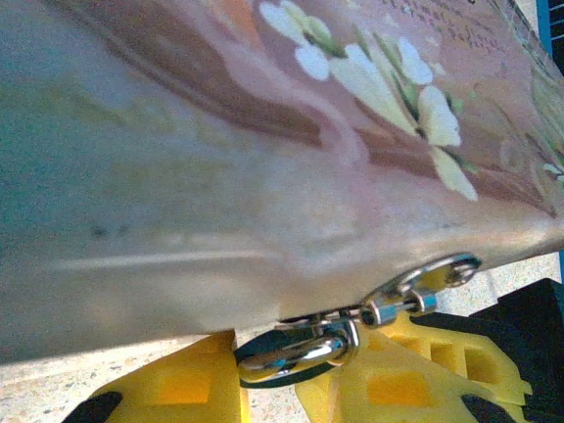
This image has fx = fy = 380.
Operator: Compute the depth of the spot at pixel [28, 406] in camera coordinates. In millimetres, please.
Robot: 145
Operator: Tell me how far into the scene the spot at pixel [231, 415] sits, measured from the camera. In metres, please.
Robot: 0.070
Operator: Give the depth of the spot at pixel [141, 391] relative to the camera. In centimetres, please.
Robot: 6.6
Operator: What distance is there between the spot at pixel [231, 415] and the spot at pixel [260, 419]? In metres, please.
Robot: 0.161
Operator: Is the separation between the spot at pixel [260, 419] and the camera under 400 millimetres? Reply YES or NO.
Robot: YES
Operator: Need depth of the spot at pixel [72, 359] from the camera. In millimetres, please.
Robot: 154
